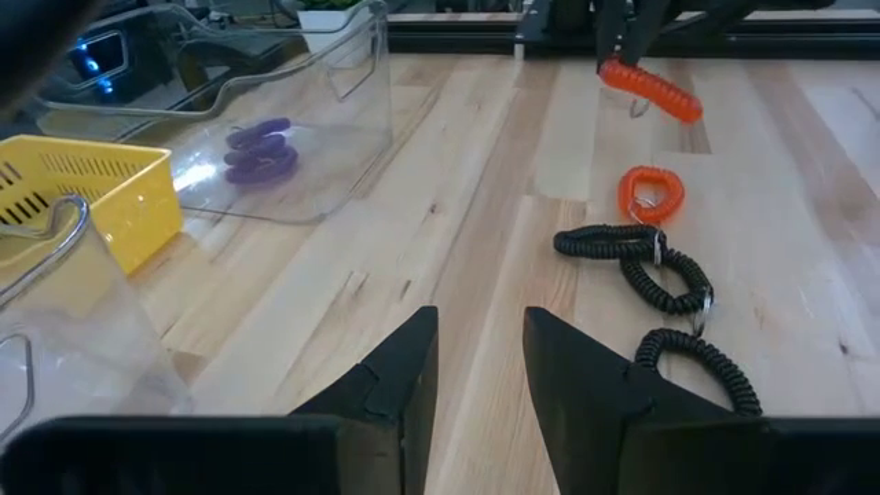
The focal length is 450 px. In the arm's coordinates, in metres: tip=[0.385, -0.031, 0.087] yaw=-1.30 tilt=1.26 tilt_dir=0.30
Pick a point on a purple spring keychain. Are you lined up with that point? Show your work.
Purple spring keychain: pixel (261, 158)
Where the gripper would land if lowered vertically: below the picture
Gap right in the picture ≈ -0.161 m
Gap up in the picture ≈ 0.249 m
Picture right, in the arm's axes = (cos(yaw), sin(yaw)) = (cos(-1.30), sin(-1.30)) = (0.267, -0.964)
Picture up, in the arm's axes = (-sin(yaw), cos(yaw)) = (0.964, 0.267)
Move = gap right · picture right + gap up · picture up = -0.161 · (0.267, -0.964) + 0.249 · (0.964, 0.267) = (0.197, 0.222) m
Goal = tip + move = (0.385, -0.031) + (0.197, 0.222) = (0.582, 0.191) m
Distance to move = √(0.197² + 0.222²) = 0.297 m
Lined up (within 0.02 m)? 0.297 ≥ 0.02, so no
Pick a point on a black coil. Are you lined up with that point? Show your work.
Black coil: pixel (664, 338)
Where the gripper would land if lowered vertically: below the picture
Gap right in the picture ≈ 0.087 m
Gap up in the picture ≈ 0.068 m
Picture right, in the arm's axes = (cos(yaw), sin(yaw)) = (cos(-1.30), sin(-1.30)) = (0.267, -0.964)
Picture up, in the arm's axes = (-sin(yaw), cos(yaw)) = (0.964, 0.267)
Move = gap right · picture right + gap up · picture up = 0.087 · (0.267, -0.964) + 0.068 · (0.964, 0.267) = (0.089, -0.066) m
Goal = tip + move = (0.385, -0.031) + (0.089, -0.066) = (0.474, -0.097) m
Distance to move = √(0.089² + (-0.066)²) = 0.111 m
Lined up (within 0.02 m)? 0.111 ≥ 0.02, so no
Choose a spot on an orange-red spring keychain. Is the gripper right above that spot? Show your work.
Orange-red spring keychain: pixel (652, 213)
Where the gripper would land if lowered vertically: below the picture
Gap right in the picture ≈ 0.117 m
Gap up in the picture ≈ 0.168 m
Picture right, in the arm's axes = (cos(yaw), sin(yaw)) = (cos(-1.30), sin(-1.30)) = (0.267, -0.964)
Picture up, in the arm's axes = (-sin(yaw), cos(yaw)) = (0.964, 0.267)
Move = gap right · picture right + gap up · picture up = 0.117 · (0.267, -0.964) + 0.168 · (0.964, 0.267) = (0.193, -0.068) m
Goal = tip + move = (0.385, -0.031) + (0.193, -0.068) = (0.578, -0.099) m
Distance to move = √(0.193² + (-0.068)²) = 0.205 m
Lined up (within 0.02 m)? 0.205 ≥ 0.02, so no
